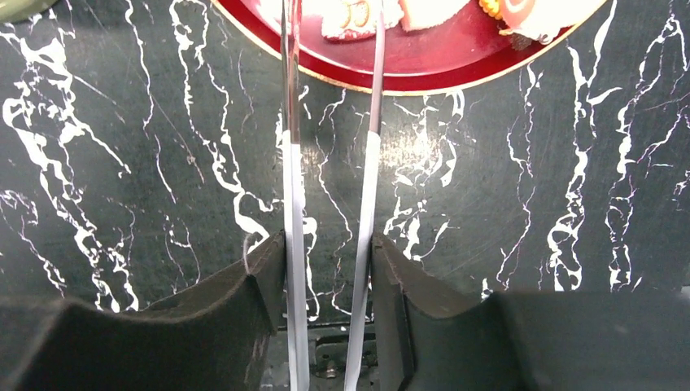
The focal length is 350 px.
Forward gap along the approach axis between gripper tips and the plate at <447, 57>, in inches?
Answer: 5.6 in
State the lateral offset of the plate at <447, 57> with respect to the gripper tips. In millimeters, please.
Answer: Right by 79 mm
